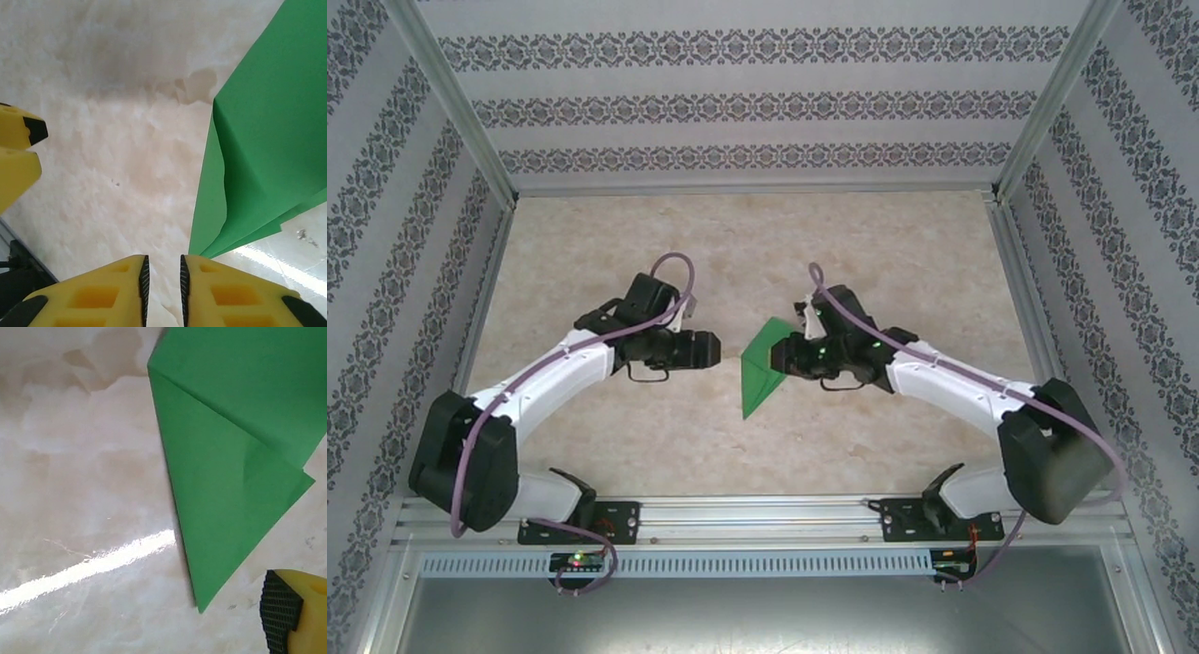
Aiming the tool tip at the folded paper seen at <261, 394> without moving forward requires 0.068 m right and 0.004 m up.
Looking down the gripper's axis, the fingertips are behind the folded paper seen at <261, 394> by 0.122 m.
